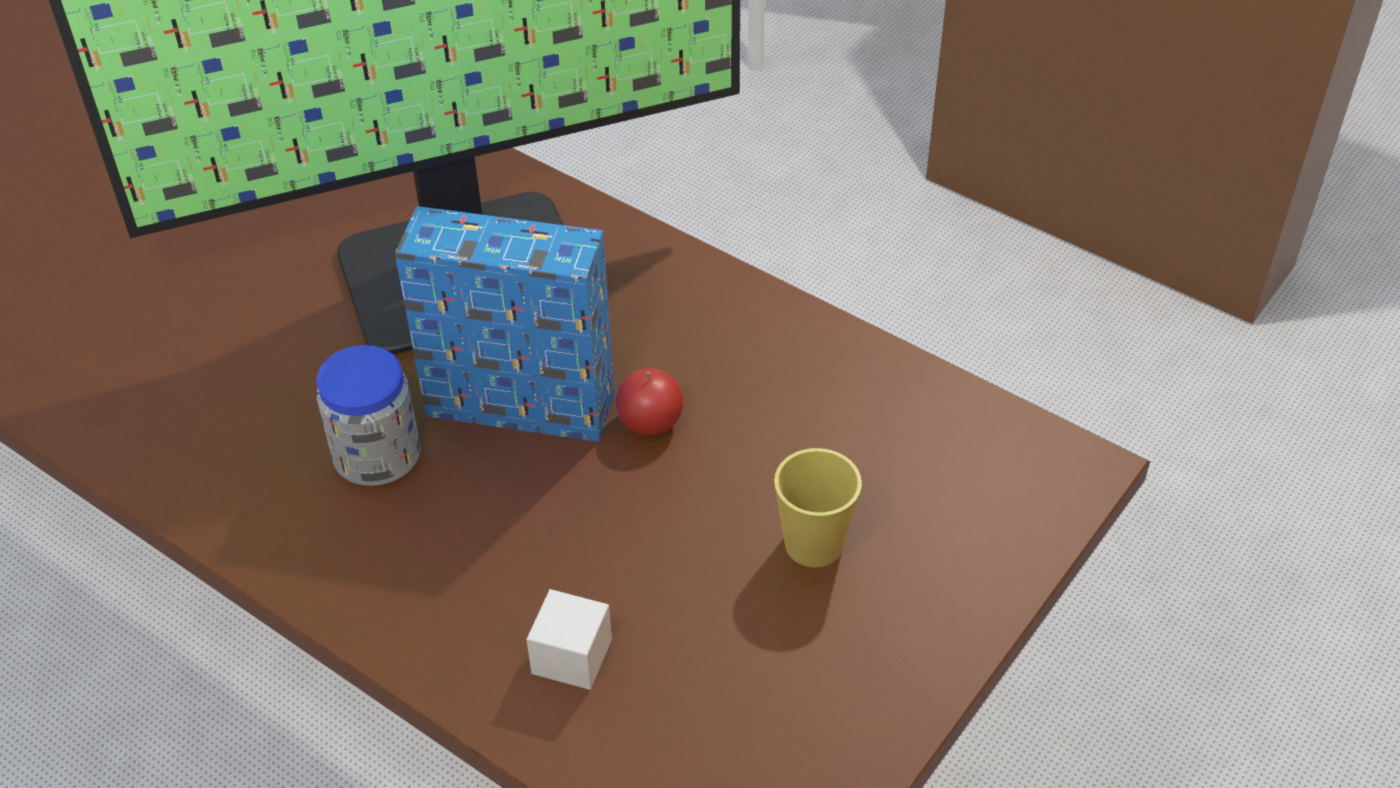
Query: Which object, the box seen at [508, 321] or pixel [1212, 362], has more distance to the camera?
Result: pixel [1212, 362]
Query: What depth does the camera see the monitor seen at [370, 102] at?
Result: 1.5 metres
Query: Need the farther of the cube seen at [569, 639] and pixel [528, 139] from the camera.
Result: pixel [528, 139]
